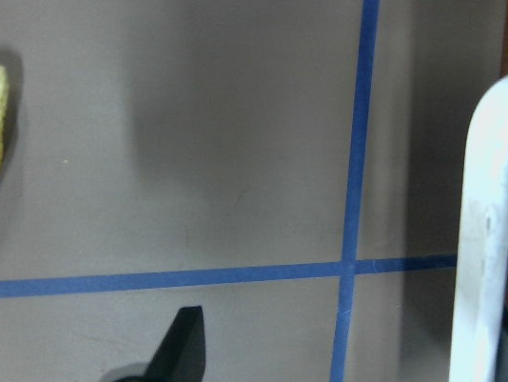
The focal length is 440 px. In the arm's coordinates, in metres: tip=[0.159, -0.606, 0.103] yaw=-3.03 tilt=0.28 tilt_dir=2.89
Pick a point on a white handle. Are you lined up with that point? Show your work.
White handle: at (489, 211)
Going straight down, the gripper lands at: (273, 213)
Offset right in the picture: about 0.041 m
Offset up in the picture: about 0.044 m
Picture right, in the arm's axes = (cos(yaw), sin(yaw)) = (cos(-3.03), sin(-3.03)) = (-0.994, -0.111)
Picture up, in the arm's axes = (-sin(yaw), cos(yaw)) = (0.111, -0.994)
Move = offset right * picture right + offset up * picture up = 0.041 * (-0.994, -0.111) + 0.044 * (0.111, -0.994) = (-0.036, -0.048) m
Goal = tip + move = (0.159, -0.606) + (-0.036, -0.048) = (0.123, -0.654) m
Distance to move = sqrt((-0.036)^2 + (-0.048)^2) = 0.060 m
Lined up (within 0.02 m)? 0.060 >= 0.02, so no
